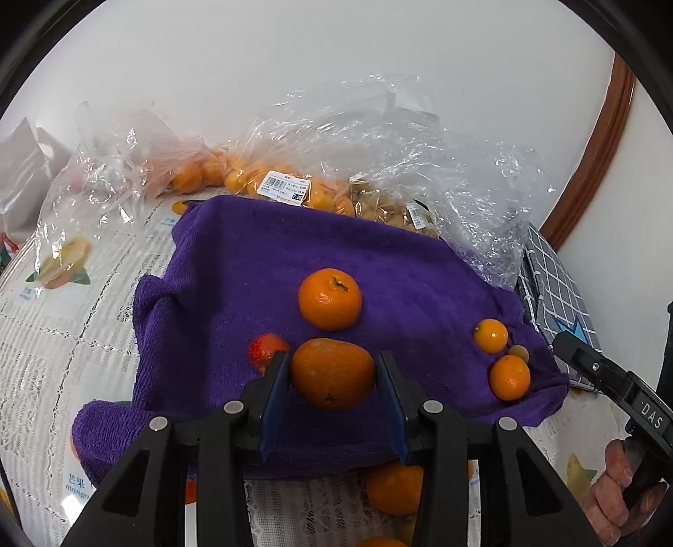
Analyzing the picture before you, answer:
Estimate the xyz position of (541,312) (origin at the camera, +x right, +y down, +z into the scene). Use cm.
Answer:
(29.4, 2.8, 27.6)

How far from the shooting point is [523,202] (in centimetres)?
24.7

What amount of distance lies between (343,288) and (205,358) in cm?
9.5

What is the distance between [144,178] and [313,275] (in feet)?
0.681

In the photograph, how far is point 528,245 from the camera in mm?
327

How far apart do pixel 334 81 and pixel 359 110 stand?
0.057 metres

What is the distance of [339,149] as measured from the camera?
12.32 inches

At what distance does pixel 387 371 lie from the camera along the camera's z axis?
0.105 m

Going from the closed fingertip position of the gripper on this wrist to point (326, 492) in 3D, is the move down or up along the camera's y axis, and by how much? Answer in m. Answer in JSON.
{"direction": "down", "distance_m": 0.070}

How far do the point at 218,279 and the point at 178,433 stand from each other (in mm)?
130

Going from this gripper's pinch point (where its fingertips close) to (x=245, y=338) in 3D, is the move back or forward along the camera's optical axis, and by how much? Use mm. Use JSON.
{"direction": "forward", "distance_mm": 25}

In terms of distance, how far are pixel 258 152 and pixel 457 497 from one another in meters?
0.357

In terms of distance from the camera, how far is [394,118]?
30.3cm

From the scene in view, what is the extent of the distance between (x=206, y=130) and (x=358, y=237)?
289 millimetres

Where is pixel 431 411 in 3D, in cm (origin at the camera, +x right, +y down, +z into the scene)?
(3.3, 4.0, 7.6)

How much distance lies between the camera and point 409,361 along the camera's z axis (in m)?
0.180

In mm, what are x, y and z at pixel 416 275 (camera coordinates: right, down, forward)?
(89, -17, 267)

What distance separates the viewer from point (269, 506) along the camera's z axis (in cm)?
9.2

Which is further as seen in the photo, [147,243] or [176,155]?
[176,155]

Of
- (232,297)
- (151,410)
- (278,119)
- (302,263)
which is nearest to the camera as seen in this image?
(151,410)

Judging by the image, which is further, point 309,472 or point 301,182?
point 301,182

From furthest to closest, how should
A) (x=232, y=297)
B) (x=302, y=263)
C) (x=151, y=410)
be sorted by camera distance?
(x=302, y=263)
(x=232, y=297)
(x=151, y=410)

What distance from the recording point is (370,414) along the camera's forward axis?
142 mm

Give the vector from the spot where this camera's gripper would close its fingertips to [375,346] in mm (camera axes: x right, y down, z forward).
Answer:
(31, 5, 51)

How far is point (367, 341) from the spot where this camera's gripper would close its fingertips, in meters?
0.058

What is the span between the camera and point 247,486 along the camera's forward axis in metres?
0.097

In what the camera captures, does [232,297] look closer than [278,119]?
Yes
